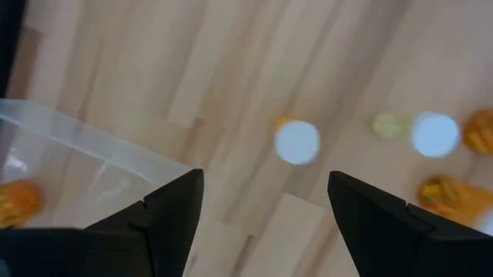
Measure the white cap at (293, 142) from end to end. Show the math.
Physical size: about 2.7 cm
Opposite edges: (274, 142), (320, 142)
Apparent size = 320 - 274 = 46 px
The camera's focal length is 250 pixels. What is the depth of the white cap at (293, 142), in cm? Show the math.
Depth = focal length * physical size / apparent size = 250 * 2.7 / 46 = 14.7 cm
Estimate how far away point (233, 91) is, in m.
0.202
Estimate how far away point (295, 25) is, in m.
0.192
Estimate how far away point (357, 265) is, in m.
0.086
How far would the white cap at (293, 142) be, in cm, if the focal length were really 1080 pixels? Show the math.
Depth = focal length * physical size / apparent size = 1080 * 2.7 / 46 = 63.4 cm
